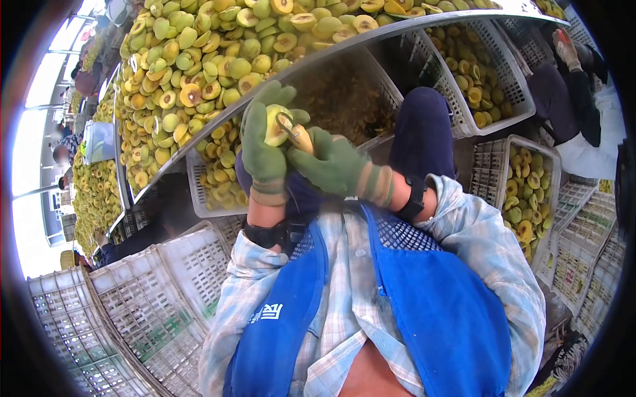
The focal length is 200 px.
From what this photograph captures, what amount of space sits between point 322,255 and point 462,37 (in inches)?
35.22

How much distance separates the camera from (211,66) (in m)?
0.394

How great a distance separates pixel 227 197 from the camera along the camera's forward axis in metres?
0.696

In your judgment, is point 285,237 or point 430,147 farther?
point 430,147

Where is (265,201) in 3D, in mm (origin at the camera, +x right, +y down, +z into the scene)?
(-78, 15, 279)

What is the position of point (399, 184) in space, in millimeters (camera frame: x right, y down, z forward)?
(99, -8, 245)

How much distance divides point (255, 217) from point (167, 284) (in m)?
0.447

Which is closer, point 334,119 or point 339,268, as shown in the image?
point 339,268

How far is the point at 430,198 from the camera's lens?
0.246 m

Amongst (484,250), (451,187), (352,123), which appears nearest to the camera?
(484,250)

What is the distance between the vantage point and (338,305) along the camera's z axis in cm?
15.7

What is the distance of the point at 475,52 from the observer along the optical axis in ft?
1.510

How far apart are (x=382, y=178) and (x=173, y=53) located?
23.28 inches

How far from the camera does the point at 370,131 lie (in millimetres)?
694

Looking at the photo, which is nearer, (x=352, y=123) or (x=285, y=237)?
(x=285, y=237)

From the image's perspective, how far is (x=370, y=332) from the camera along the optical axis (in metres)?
0.125

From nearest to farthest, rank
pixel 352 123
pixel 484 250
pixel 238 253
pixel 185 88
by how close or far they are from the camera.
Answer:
pixel 484 250, pixel 238 253, pixel 185 88, pixel 352 123

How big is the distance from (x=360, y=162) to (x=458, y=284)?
0.590 ft

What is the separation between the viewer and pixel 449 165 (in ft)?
1.147

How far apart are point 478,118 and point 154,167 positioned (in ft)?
3.792

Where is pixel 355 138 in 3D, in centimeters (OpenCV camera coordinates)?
(12.0, -18.3, 69.5)

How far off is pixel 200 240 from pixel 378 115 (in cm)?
76.7

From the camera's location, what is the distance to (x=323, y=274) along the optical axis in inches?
7.87
